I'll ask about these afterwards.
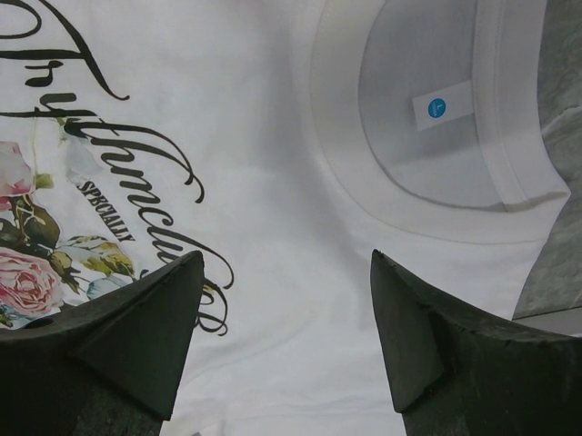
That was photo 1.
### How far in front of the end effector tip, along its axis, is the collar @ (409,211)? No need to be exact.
5 cm.

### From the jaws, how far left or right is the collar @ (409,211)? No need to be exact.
7 cm right.

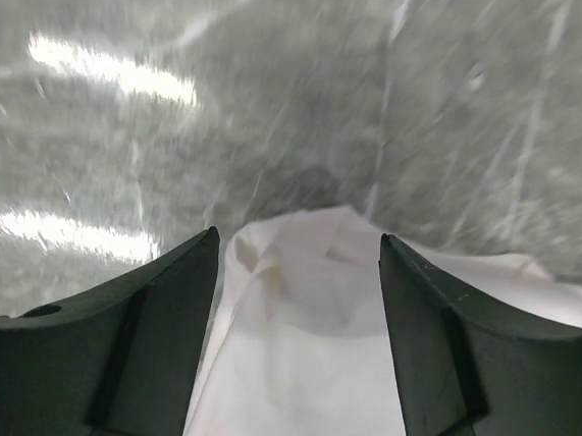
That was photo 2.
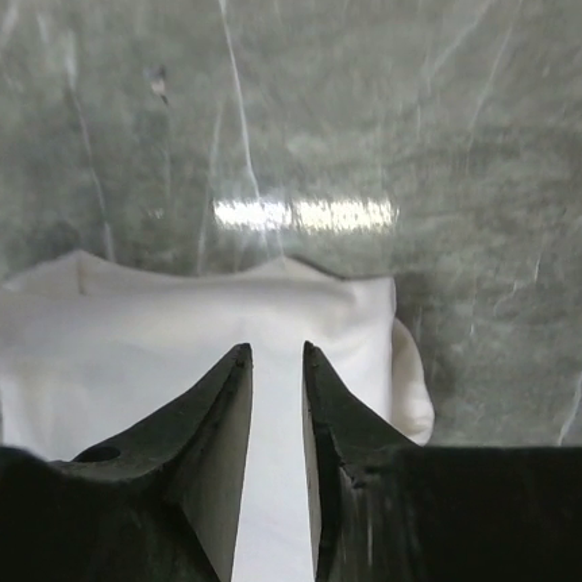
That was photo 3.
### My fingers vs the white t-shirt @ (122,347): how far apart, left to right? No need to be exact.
10 cm left.

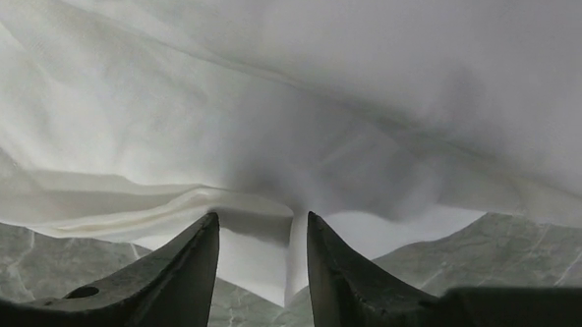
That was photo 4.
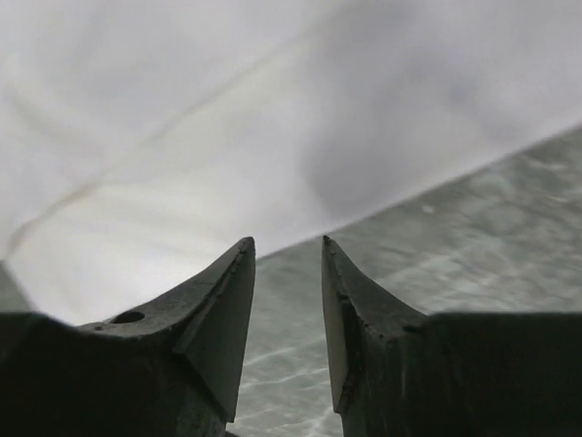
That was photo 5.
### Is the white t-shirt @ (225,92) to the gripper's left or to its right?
Left.

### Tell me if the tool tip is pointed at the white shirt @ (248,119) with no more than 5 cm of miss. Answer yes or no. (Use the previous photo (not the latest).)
Yes.

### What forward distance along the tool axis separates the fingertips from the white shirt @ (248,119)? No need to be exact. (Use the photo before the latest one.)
2 cm.

